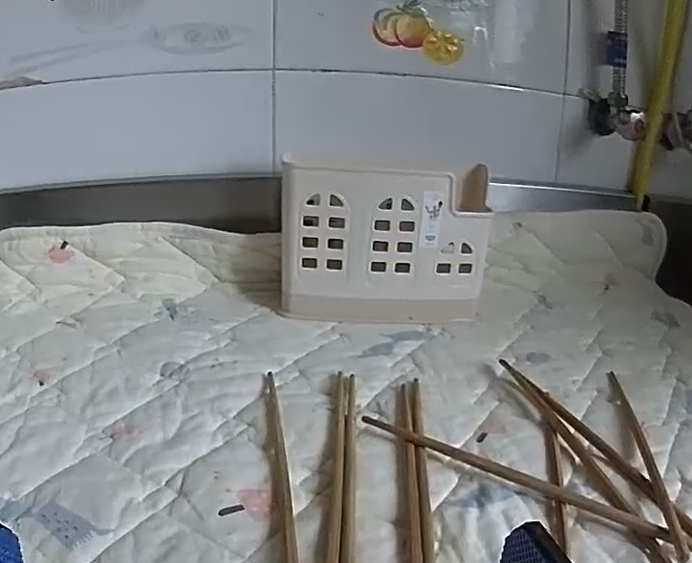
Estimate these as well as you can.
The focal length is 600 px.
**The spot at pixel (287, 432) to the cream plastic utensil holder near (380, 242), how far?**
20.9 centimetres

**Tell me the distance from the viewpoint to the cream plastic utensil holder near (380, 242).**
52.4 centimetres

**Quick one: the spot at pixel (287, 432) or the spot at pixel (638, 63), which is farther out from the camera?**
the spot at pixel (638, 63)

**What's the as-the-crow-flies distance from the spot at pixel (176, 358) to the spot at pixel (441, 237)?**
25.2 centimetres

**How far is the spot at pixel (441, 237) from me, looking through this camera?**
53.0 centimetres

